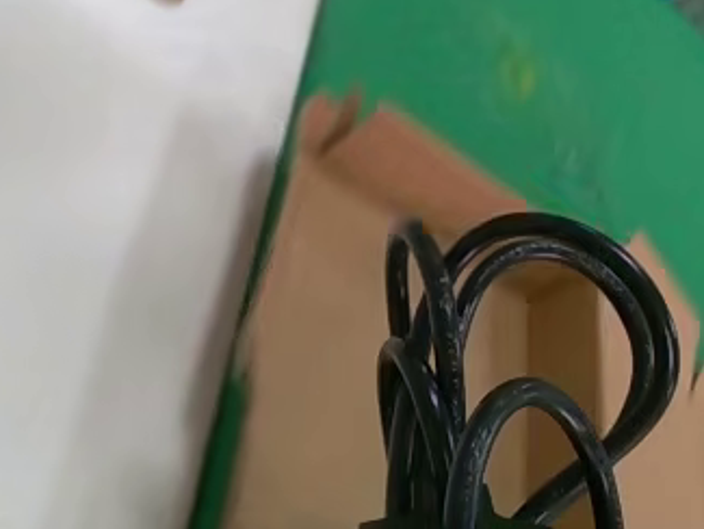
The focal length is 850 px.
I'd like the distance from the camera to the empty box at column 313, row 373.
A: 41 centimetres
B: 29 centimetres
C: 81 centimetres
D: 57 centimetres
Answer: A
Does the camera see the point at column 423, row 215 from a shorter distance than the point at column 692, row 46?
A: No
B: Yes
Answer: B
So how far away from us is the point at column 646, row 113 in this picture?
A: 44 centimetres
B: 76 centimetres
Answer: B
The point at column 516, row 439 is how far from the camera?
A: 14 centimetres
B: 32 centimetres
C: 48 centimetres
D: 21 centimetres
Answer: C
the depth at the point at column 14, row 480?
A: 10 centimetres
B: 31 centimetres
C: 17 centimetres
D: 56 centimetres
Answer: B
